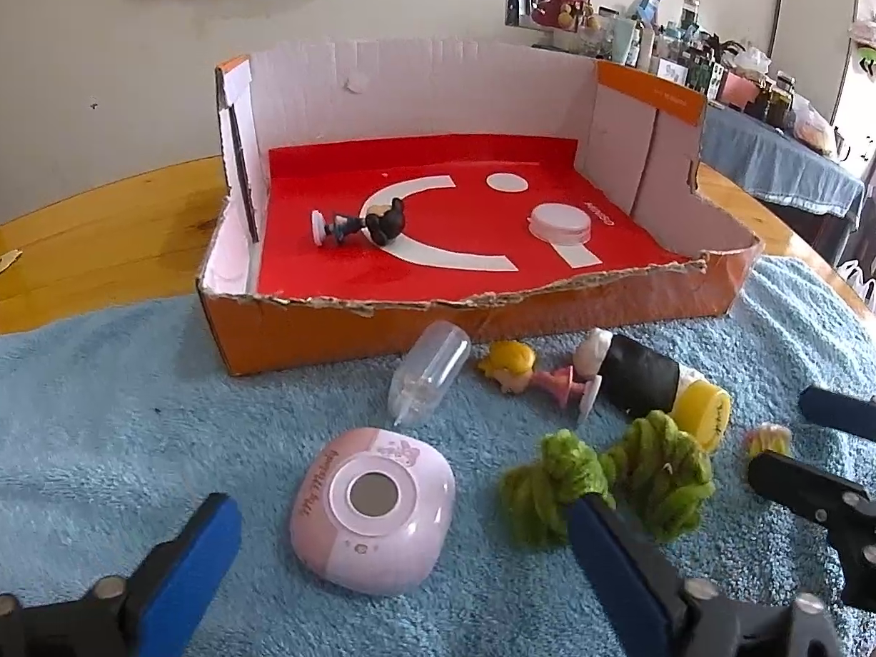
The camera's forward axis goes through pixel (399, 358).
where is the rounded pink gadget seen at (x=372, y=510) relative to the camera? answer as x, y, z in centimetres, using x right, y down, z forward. (-0.9, 3.7, 11.7)
